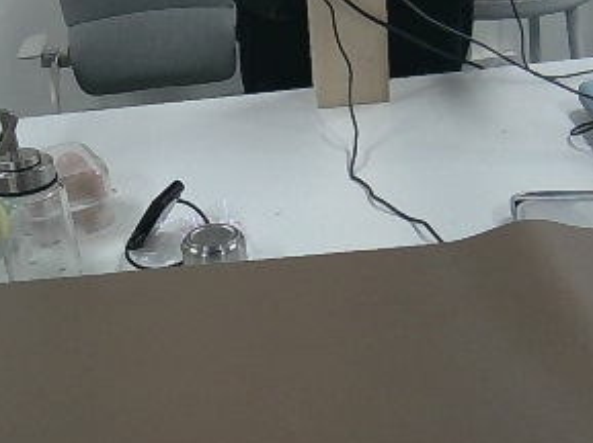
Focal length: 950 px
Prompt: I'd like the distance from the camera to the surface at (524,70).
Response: Roughly 132 cm

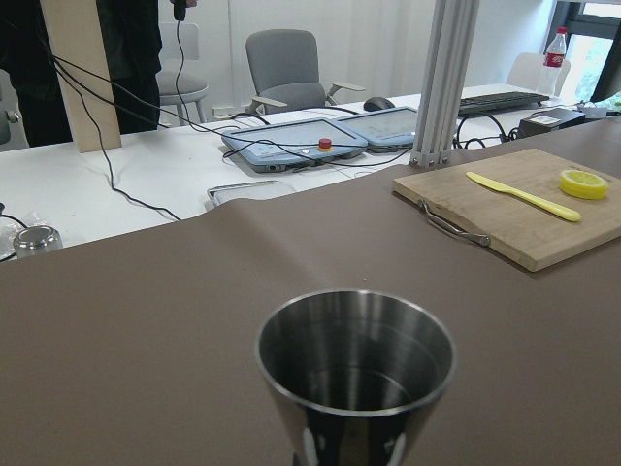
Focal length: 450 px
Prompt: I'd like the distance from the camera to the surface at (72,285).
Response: Roughly 44 cm

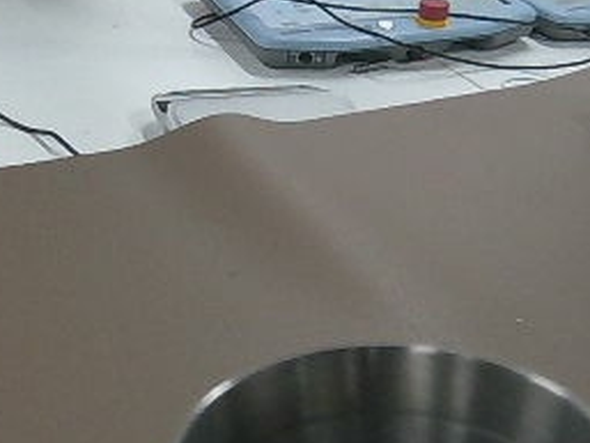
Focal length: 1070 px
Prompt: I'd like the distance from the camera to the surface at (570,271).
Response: Roughly 49 cm

